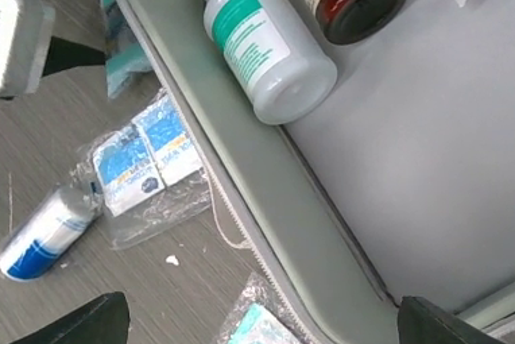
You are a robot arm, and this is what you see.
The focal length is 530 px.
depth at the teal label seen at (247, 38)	25.4 cm
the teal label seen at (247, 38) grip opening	2.9 cm
